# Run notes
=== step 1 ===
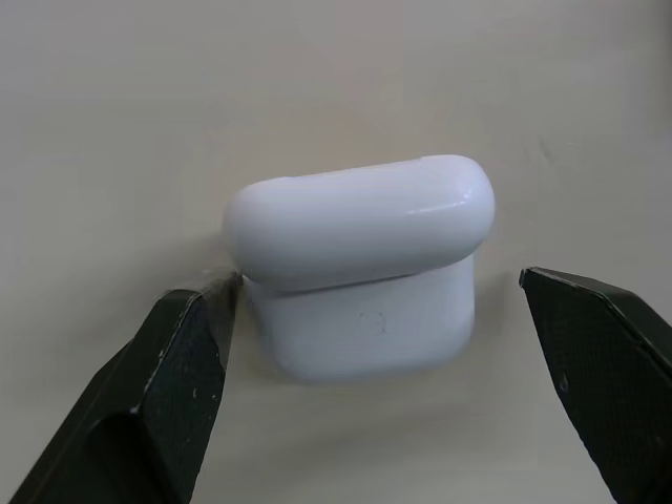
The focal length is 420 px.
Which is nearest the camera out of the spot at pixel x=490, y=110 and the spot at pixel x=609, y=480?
That's the spot at pixel x=609, y=480.
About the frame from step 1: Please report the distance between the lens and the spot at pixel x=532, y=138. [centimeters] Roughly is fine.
The depth is 10 cm.
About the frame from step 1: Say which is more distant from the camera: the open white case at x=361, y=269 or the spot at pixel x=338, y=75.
It's the spot at pixel x=338, y=75.
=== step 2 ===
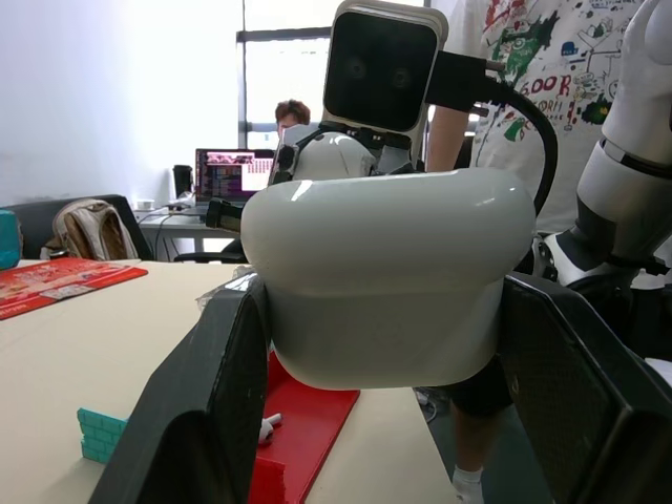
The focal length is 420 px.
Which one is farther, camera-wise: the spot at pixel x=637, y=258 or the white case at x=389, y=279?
Farther: the spot at pixel x=637, y=258
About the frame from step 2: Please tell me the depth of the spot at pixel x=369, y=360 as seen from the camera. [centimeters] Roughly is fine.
The spot at pixel x=369, y=360 sits about 9 cm away.
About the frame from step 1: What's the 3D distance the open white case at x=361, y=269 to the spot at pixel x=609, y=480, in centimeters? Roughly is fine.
Somewhere around 5 cm.
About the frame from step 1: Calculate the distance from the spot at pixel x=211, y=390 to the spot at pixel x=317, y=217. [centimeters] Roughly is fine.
That's roughly 4 cm.
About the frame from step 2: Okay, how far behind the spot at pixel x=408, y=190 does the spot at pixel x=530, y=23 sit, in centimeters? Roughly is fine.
by 67 cm
